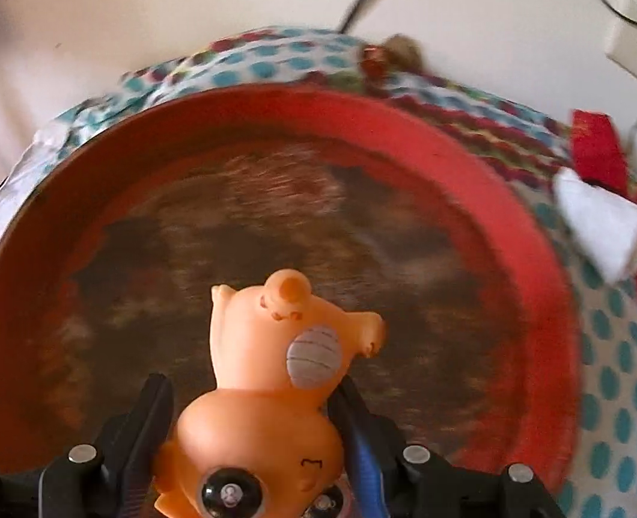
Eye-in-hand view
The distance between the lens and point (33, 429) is 5.0 in.
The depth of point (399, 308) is 7.8 in.
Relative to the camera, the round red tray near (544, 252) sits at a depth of 7.5 in.
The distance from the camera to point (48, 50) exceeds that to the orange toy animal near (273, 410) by 13.2 in.
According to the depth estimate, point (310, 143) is 10.4 in from the camera.
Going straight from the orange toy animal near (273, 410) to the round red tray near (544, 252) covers 7.3 in.
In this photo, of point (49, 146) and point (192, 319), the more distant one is point (49, 146).
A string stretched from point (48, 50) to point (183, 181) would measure 19.3 in.
